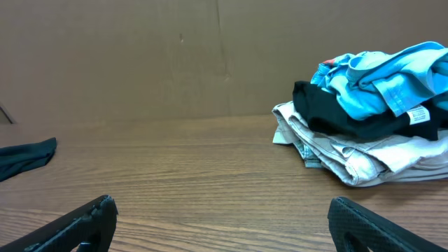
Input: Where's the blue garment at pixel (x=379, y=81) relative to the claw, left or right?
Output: Right, that's it.
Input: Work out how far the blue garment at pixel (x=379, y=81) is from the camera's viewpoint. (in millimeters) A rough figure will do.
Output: The blue garment at pixel (x=379, y=81) sits about 299 millimeters away.
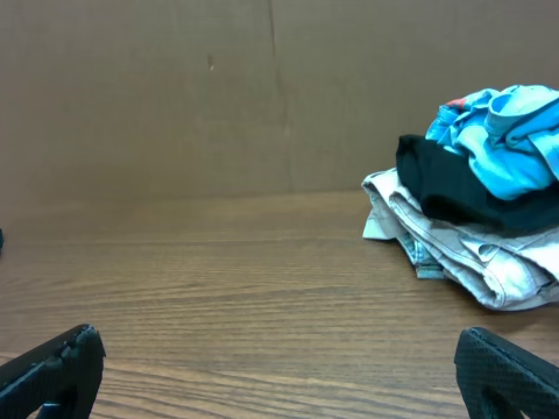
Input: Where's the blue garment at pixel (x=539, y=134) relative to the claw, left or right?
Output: Right, that's it.
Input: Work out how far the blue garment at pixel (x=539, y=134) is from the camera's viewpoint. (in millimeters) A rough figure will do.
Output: The blue garment at pixel (x=539, y=134) sits about 299 millimeters away.
